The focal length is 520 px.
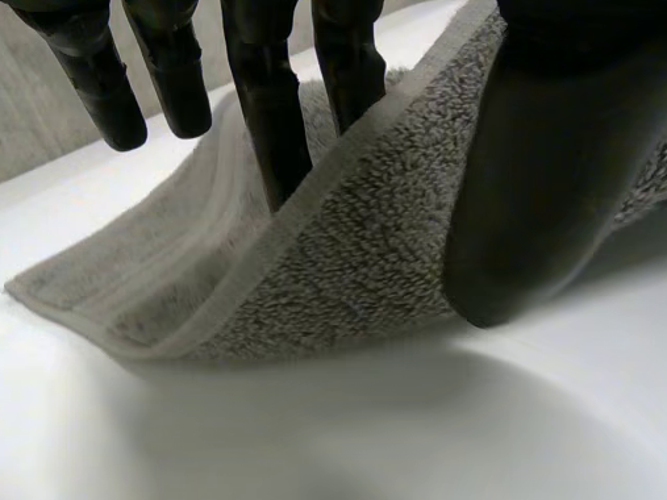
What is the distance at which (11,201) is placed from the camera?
0.491 metres

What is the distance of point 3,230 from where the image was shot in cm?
41.5

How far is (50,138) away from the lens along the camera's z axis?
0.600m

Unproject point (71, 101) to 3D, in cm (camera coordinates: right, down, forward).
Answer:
(-30.2, -17.0, 60.8)

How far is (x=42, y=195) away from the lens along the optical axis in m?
0.482

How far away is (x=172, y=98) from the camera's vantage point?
0.173 metres

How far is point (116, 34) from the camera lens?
62.7 centimetres

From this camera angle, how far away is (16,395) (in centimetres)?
19.6

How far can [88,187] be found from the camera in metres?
0.465

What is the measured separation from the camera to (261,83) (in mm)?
143
